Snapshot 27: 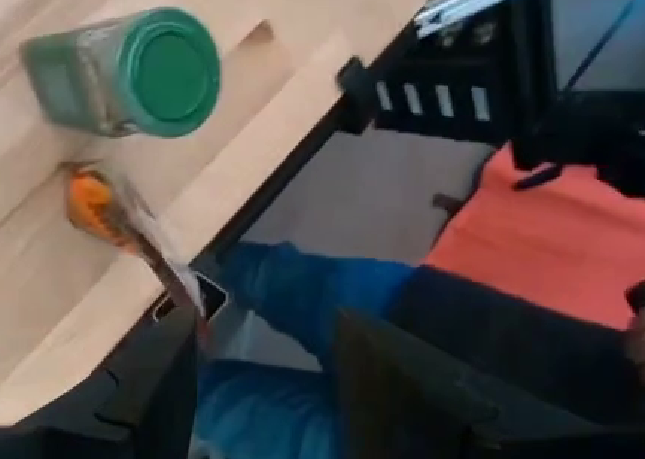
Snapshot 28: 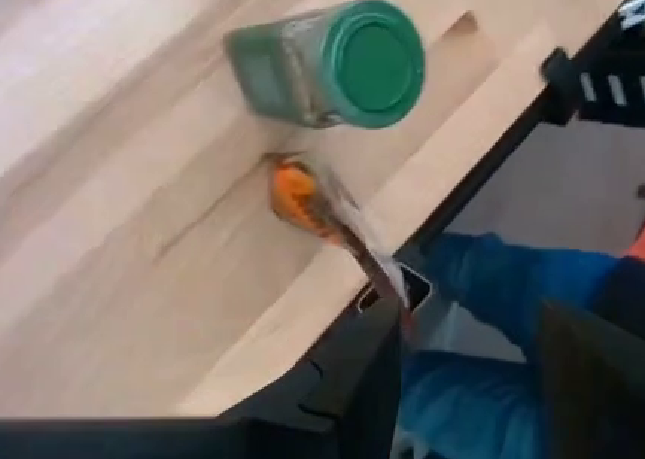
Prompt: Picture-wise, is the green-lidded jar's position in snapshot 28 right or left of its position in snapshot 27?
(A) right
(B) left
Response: A

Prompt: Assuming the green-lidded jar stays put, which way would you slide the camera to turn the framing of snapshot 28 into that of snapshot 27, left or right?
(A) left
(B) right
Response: B

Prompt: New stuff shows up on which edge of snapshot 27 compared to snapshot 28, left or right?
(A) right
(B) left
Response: A

